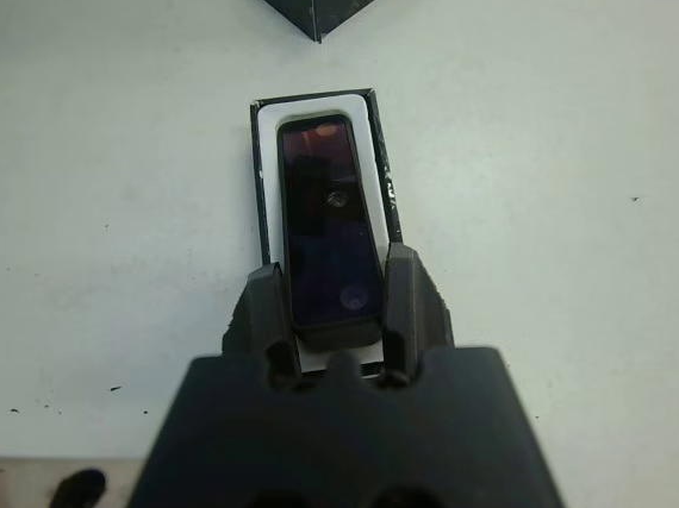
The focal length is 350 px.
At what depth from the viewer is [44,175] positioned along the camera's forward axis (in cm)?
15.3

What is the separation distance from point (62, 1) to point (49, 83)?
0.052 meters

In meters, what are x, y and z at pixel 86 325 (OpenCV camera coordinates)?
(-0.095, 0.027, 0.134)

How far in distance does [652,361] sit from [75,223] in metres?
0.242

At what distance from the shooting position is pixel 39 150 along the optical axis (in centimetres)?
15.7

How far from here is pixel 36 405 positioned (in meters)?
0.125

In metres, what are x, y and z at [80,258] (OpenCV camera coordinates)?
(-0.102, 0.002, 0.142)

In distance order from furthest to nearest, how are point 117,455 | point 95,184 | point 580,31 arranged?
point 580,31 > point 95,184 > point 117,455

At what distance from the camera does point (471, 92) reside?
0.567 feet

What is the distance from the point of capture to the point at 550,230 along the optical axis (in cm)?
15.2

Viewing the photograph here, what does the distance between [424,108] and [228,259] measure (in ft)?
0.372

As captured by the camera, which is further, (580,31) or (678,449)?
(580,31)

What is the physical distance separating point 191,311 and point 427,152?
0.121 meters

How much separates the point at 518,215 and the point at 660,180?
0.250 ft

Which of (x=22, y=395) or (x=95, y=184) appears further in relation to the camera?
(x=95, y=184)

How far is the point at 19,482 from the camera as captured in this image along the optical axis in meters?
0.116

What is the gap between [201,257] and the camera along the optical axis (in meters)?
0.144

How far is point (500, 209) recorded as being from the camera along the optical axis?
0.154m

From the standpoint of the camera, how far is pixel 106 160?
0.156 meters

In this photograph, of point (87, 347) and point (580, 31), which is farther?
point (580, 31)

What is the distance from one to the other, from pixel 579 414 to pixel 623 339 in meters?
0.037

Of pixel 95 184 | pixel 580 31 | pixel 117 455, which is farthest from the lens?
pixel 580 31

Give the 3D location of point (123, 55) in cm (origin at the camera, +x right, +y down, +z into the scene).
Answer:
(-10.1, -9.3, 17.3)
